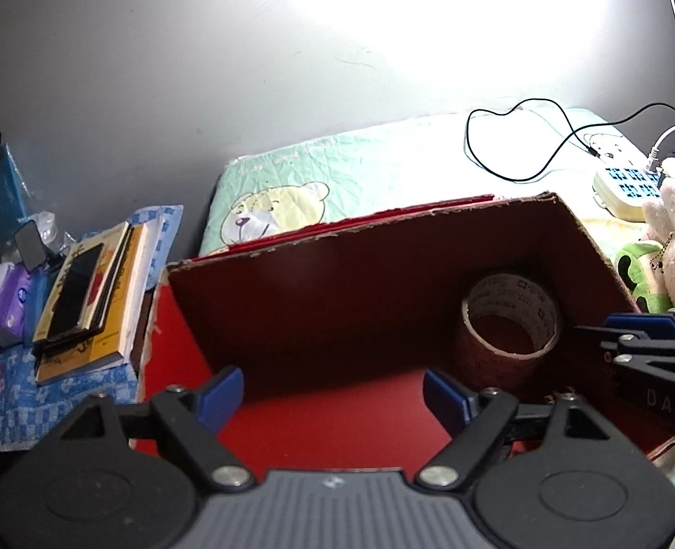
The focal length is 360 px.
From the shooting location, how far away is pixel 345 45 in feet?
1.52

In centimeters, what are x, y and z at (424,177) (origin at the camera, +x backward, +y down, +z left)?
(-45.5, -13.1, -11.6)

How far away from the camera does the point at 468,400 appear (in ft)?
0.31

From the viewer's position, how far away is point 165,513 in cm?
4.5

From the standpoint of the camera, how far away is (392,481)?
0.188 ft

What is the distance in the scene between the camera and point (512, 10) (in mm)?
418

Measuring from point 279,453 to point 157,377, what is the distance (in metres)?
0.12

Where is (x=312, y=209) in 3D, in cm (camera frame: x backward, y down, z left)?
(-44.5, -8.2, 3.1)

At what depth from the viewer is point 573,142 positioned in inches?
18.55

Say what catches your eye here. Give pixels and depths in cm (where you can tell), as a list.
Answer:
- blue towel (40, 398)
- red cardboard box (325, 297): 25.7 cm
- brown tape roll (508, 322): 29.0 cm

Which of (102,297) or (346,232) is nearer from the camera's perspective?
(346,232)

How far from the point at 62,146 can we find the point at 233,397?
25.78 inches

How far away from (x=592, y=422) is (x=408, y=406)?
201 millimetres

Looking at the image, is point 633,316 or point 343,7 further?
point 343,7

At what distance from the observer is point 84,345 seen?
35.8cm

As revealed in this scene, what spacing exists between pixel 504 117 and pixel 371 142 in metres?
0.26

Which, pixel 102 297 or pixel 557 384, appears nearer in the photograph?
pixel 557 384

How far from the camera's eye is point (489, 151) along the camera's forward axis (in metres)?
0.47
